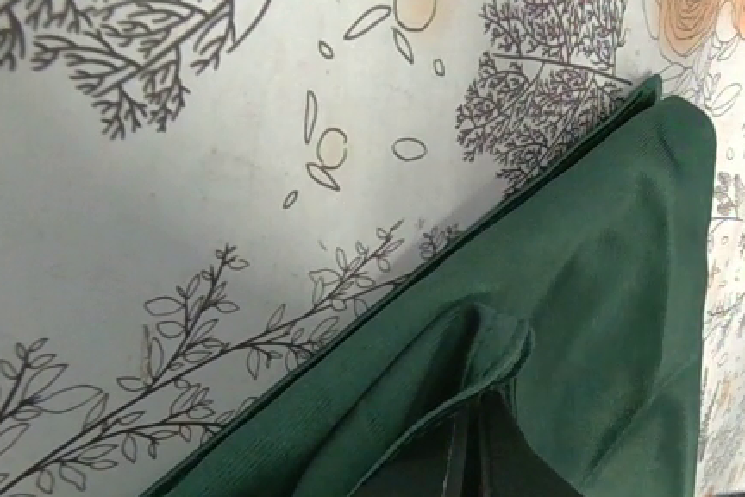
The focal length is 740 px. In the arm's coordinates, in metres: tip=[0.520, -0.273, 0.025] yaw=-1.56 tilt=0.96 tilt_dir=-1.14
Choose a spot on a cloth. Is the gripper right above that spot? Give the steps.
Cloth: at (549, 313)
Going straight down, the gripper lands at: (444, 382)
Error right in the picture ≈ 0.028 m
Error up in the picture ≈ 0.006 m
Picture right, in the arm's axes = (cos(yaw), sin(yaw)) = (cos(-1.56), sin(-1.56)) = (0.011, -1.000)
Picture up, in the arm's axes = (-sin(yaw), cos(yaw)) = (1.000, 0.011)
Move = error right × picture right + error up × picture up = 0.028 × (0.011, -1.000) + 0.006 × (1.000, 0.011) = (0.006, -0.028) m
Target = tip + move = (0.520, -0.273) + (0.006, -0.028) = (0.526, -0.301) m
Distance to move = √(0.006² + (-0.028)²) = 0.029 m
Lined up (within 0.02 m)? 0.029 ≥ 0.02, so no
